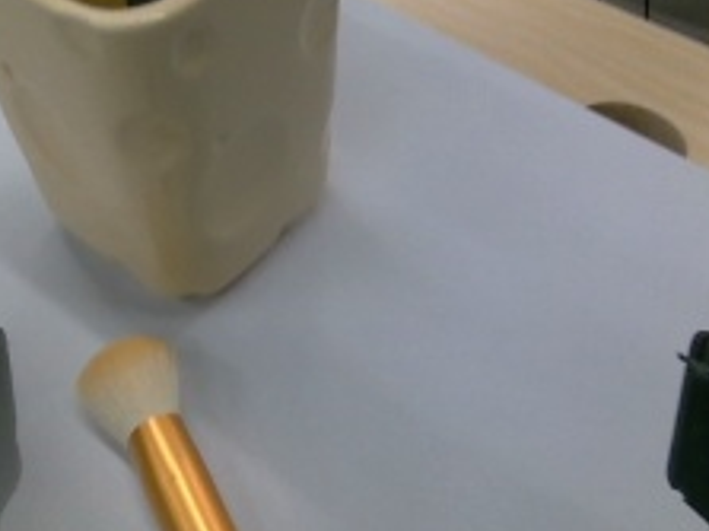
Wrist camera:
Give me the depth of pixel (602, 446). 20.5 cm
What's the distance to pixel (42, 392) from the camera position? 20.2 cm
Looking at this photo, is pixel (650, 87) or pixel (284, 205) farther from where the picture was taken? pixel (650, 87)
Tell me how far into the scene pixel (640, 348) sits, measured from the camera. 22.7 cm
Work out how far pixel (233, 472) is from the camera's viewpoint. 19.2 cm
